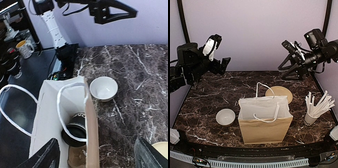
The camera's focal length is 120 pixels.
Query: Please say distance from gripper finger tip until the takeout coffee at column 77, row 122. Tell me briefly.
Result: About 28 cm straight-line.
